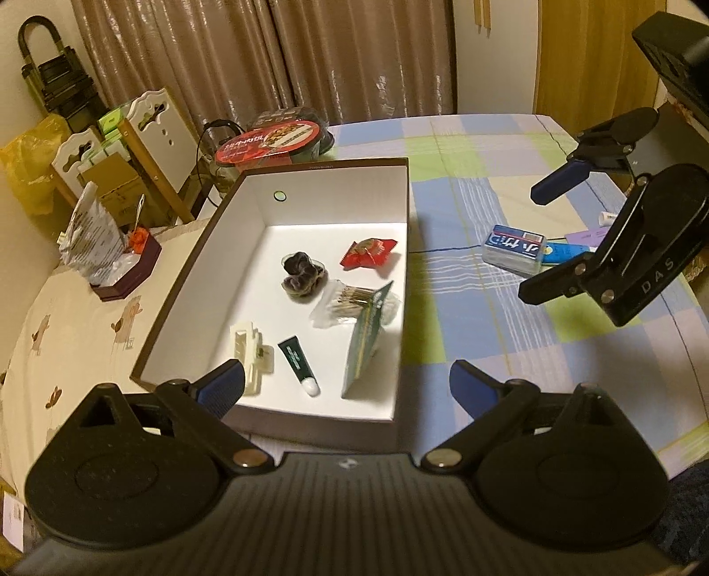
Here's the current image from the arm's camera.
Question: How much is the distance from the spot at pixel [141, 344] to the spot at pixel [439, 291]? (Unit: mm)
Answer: 803 millimeters

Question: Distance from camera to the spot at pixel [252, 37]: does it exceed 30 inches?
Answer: yes

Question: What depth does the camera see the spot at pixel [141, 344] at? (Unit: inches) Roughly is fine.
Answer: 31 inches

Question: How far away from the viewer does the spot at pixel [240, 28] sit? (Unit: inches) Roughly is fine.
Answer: 47 inches

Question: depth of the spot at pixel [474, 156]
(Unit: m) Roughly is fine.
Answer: 0.60 meters

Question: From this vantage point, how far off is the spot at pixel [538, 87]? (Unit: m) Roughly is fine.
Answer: 0.67 meters

